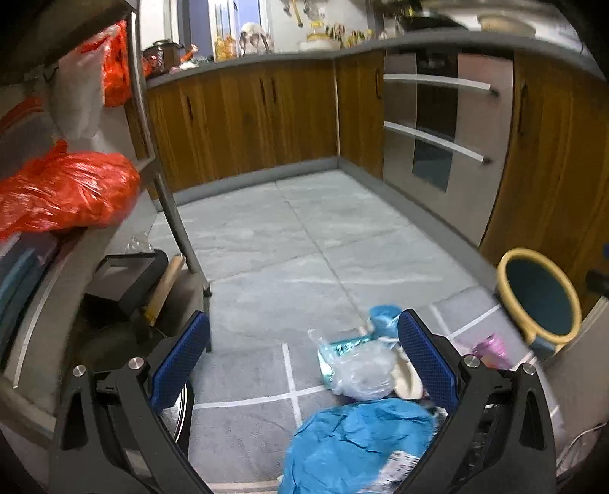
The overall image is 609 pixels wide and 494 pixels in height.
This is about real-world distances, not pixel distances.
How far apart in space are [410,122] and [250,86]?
84.1cm

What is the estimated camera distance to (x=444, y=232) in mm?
759

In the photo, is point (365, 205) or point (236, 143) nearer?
point (365, 205)

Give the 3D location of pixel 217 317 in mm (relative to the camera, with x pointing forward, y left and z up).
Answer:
(643, 248, -204)

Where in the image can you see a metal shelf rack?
[168,197]

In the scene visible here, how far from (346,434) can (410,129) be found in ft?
2.938

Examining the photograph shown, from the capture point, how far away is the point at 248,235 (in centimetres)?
97.3

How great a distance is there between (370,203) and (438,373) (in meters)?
1.113

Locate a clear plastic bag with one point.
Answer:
(362,372)

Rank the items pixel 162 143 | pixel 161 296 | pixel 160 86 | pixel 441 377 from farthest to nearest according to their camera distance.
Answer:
pixel 162 143
pixel 160 86
pixel 161 296
pixel 441 377

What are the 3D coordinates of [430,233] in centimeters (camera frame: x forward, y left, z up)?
(83.7, -51.8, 6.5)

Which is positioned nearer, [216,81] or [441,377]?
[441,377]

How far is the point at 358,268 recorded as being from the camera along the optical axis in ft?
2.505

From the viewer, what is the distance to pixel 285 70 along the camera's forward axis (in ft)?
3.318

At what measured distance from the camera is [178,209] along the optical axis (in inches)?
49.39

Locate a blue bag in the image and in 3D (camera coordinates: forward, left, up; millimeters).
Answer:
[354,445], at (171, -54, -199)

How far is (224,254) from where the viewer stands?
88.1cm

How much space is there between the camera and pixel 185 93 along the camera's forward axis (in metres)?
0.918

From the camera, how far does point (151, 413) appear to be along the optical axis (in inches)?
1.62

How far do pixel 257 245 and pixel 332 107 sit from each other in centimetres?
96.5
